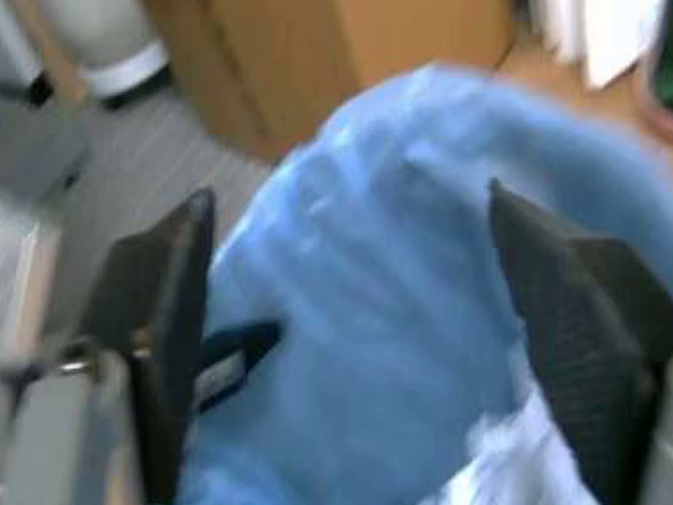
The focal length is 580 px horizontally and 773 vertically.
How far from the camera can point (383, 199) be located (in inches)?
9.21

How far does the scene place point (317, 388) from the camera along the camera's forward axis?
0.280 meters

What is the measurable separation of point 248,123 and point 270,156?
57 mm

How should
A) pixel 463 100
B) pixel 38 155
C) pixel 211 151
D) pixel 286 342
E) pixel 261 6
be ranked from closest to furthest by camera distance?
1. pixel 463 100
2. pixel 286 342
3. pixel 261 6
4. pixel 211 151
5. pixel 38 155

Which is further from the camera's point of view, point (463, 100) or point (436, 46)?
point (436, 46)

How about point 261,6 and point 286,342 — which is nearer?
point 286,342

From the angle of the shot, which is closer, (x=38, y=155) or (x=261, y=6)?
(x=261, y=6)

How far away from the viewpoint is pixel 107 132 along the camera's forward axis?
4.322 feet

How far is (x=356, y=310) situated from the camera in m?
0.268

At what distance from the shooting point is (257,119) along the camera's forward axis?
3.055ft

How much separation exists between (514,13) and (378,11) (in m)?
0.367

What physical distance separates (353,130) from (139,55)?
1.171m

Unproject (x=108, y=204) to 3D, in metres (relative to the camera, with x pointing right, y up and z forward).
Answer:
(-0.469, 0.074, 1.130)

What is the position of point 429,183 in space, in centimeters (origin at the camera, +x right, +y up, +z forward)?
(3.5, 2.0, 22.4)

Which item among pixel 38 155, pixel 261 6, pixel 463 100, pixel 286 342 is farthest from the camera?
pixel 38 155

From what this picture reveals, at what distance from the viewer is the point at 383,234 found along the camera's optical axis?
0.244m

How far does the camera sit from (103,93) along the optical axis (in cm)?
130.4

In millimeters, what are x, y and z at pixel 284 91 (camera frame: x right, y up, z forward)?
(-79, 179, 829)

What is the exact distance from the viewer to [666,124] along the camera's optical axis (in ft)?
2.308

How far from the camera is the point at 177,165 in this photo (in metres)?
1.122

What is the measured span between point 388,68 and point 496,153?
21.74 inches

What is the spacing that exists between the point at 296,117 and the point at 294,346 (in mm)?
613

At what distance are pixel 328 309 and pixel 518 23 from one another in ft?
2.667
